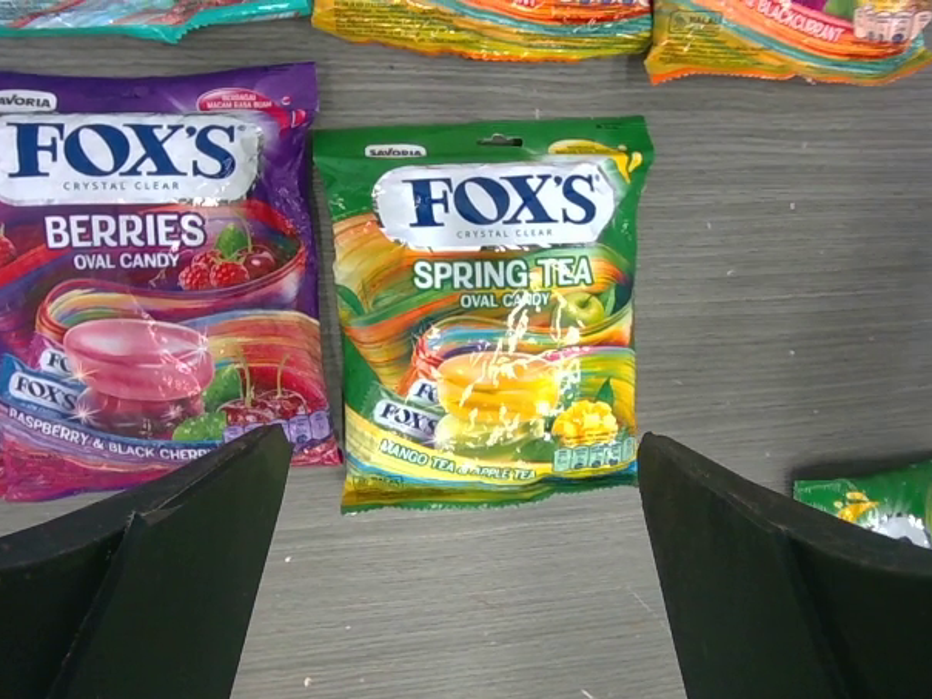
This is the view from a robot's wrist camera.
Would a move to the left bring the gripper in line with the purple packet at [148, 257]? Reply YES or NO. YES.
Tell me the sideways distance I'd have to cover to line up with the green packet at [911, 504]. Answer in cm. 22.5 cm to the right.
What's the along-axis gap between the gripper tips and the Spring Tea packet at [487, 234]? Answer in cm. 10.6 cm.
